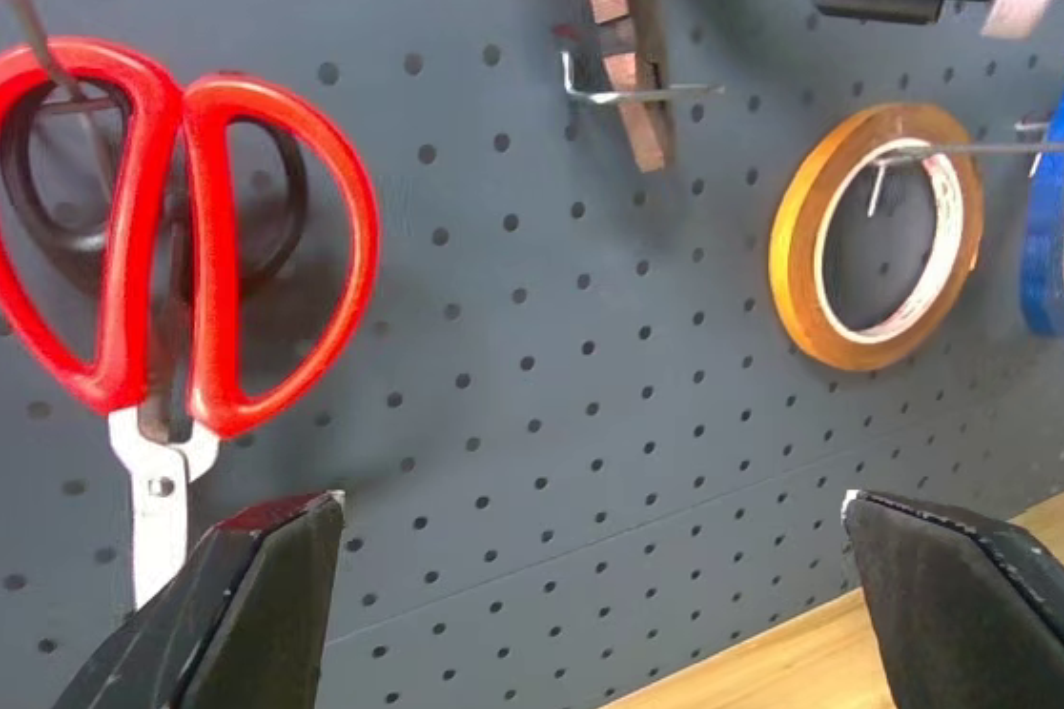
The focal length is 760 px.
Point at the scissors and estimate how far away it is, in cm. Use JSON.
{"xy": [109, 384], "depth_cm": 17.5}
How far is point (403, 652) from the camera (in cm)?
29.2
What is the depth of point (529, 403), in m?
0.27
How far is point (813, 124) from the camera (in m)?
0.27
